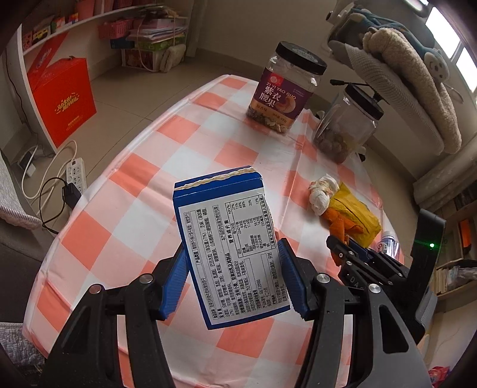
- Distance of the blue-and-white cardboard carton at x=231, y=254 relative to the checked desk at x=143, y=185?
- approx. 17.6 centimetres
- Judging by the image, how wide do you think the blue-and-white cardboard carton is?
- approx. 5.5 centimetres
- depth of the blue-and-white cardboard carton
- approx. 10.4 centimetres
